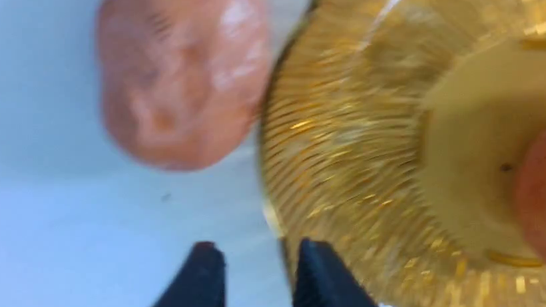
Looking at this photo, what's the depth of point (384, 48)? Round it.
Around 25 cm.

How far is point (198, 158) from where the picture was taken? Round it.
It's roughly 21 cm from the lens.

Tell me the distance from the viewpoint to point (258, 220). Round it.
About 27 cm from the camera.

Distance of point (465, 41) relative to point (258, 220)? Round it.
About 12 cm.

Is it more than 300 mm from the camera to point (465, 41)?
No.

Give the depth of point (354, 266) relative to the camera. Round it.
Depth: 26 cm.

